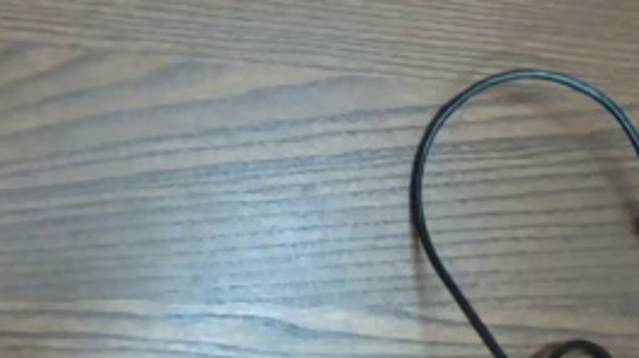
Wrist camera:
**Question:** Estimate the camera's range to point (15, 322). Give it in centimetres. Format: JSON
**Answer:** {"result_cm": 34.7}

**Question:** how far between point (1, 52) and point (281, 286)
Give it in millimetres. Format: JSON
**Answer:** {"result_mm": 173}

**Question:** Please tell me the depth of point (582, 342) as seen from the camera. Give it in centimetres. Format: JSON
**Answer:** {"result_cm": 40.8}

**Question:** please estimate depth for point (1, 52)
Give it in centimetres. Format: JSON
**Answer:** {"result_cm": 37.2}

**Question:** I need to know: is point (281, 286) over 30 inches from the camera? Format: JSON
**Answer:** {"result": false}

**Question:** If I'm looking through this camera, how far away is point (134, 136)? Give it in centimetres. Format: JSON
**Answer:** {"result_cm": 37.8}

